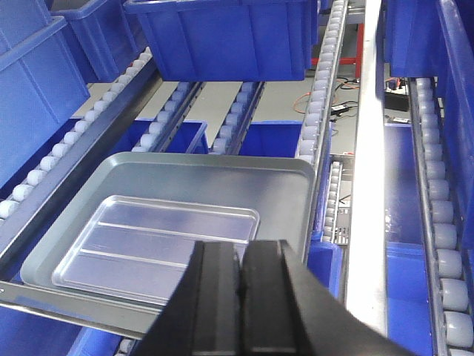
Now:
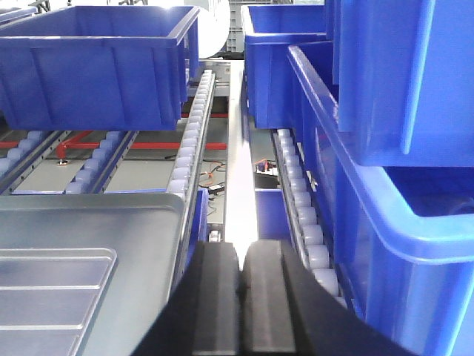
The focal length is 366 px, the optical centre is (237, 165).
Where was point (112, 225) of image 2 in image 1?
[252, 186]
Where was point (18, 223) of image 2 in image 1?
[182, 177]
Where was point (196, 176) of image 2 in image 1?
[325, 133]
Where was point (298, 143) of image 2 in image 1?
[439, 98]
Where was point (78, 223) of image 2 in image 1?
[226, 181]
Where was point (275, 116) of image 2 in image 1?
[415, 64]
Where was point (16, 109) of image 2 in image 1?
[168, 64]
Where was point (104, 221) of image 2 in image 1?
[246, 181]
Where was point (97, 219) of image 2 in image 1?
[240, 178]
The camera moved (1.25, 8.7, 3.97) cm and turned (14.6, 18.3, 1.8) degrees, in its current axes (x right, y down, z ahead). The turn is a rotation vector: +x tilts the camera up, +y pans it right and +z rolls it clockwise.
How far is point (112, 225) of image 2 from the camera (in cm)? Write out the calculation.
Match in image 1: (252, 186)
Lens distortion: small
Without the rotation = (252, 186) rotated by (-14.6, -18.3, -1.8) degrees = (132, 288)
Shift in y = 288 − 225 = 63 px
Pixels from centre = 288 − 165 = 123 px
Depth = (focal length × move down − pixels from centre × move ahead) / shift = (366 × 8.7 − 123 × 3.97) / 63 = (3184.2 − 488.31) / 63 = 2695.89 / 63 = 42.8 cm
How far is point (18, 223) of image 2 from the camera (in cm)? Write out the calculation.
Match in image 1: (182, 177)
Lens distortion: small
Without the rotation = (182, 177) rotated by (-14.6, -18.3, -1.8) degrees = (47, 285)
Shift in y = 285 − 223 = 62 px
Pixels from centre = 285 − 165 = 120 px
Depth = (focal length × move down − pixels from centre × move ahead) / shift = (366 × 8.7 − 120 × 3.97) / 62 = (3184.2 − 476.4) / 62 = 2707.8 / 62 = 43.7 cm
